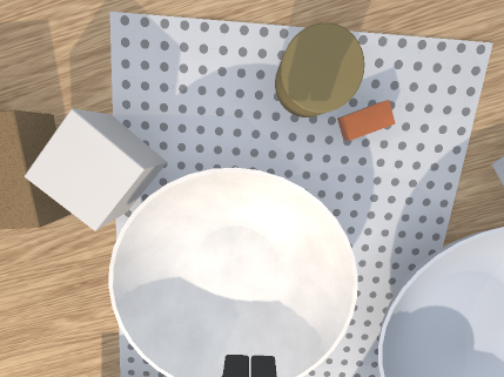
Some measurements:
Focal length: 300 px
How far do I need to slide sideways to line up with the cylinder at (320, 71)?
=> Right: 1.6 inches.
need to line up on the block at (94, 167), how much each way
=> Left: 3.9 inches / up: 3.3 inches.
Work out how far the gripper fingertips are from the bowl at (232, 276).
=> 5.0 inches.
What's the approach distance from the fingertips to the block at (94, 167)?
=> 2.8 inches.
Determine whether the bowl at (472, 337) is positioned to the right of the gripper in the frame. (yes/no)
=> Yes.
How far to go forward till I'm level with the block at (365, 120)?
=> 4.4 inches.
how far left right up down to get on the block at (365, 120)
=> Right: 3.2 inches / up: 4.5 inches.
